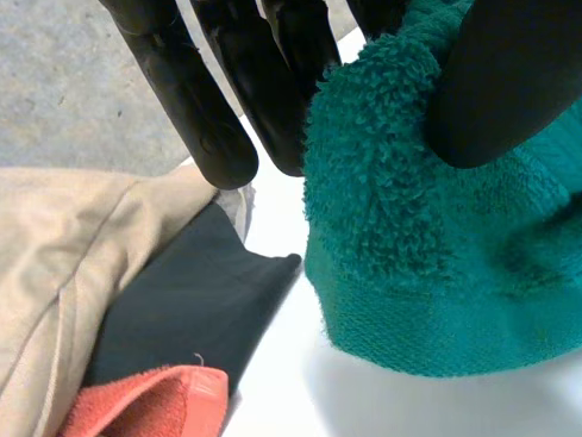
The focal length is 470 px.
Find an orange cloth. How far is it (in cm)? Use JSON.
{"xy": [151, 409], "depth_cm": 20.3}
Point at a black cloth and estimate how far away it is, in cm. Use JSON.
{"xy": [187, 297], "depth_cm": 25.0}
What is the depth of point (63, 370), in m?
0.21
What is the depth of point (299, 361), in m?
0.21
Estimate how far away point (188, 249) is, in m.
0.29
